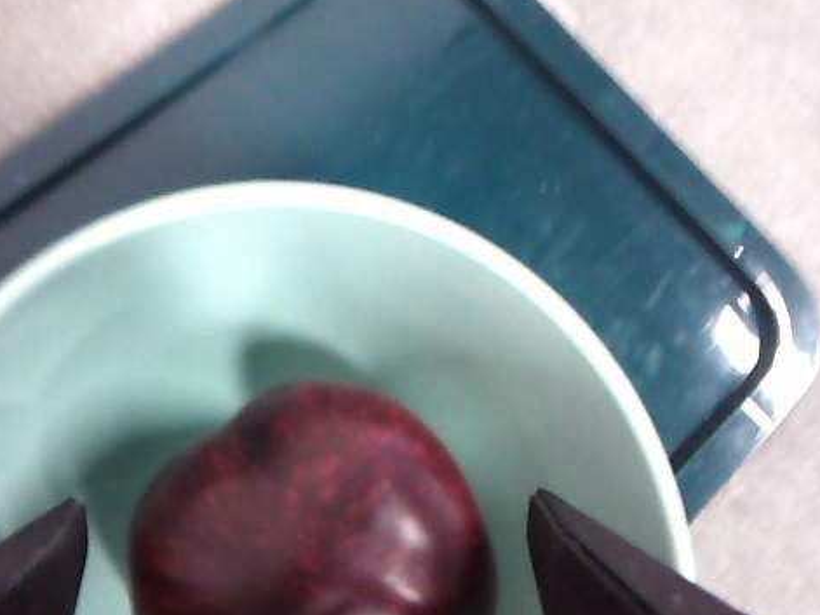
Okay so which is closer to the fingers, the dark maroon plum or the pale green bowl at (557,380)?
Answer:
dark maroon plum
